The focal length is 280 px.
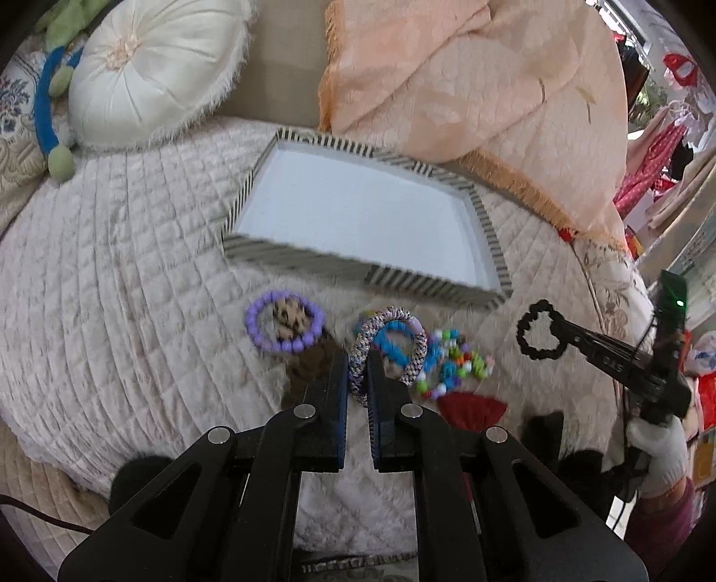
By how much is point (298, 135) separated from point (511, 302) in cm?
39.2

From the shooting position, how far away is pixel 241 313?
23.0 centimetres

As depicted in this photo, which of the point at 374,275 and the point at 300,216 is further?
the point at 300,216

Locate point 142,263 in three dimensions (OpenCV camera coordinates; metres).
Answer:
(-0.219, -0.031, 0.223)

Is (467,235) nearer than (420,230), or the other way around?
(420,230)

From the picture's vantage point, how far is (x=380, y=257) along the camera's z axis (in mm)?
309

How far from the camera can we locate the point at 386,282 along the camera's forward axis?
0.280 meters

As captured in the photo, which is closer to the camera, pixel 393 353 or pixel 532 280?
pixel 393 353

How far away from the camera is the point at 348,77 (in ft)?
1.139

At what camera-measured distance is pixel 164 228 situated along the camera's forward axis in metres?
0.253

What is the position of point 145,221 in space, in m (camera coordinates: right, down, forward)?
(-0.246, -0.085, 0.249)

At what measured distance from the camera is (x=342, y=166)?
0.385 meters

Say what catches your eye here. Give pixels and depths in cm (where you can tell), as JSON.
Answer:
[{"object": "round white cushion", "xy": [151, 67]}, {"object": "blue-green toy", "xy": [49, 117]}, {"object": "purple bead bracelet", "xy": [283, 329]}, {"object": "peach fringed blanket", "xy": [470, 90], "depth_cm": 35.9}, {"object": "striped-rim tray", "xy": [295, 256], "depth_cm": 25.1}, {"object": "grey braided bracelet", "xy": [419, 340]}]

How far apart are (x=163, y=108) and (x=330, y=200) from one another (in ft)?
1.028

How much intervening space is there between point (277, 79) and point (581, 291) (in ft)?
2.477

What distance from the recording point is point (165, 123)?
29.3 cm

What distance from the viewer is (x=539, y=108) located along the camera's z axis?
0.349 m

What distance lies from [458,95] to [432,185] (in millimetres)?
186
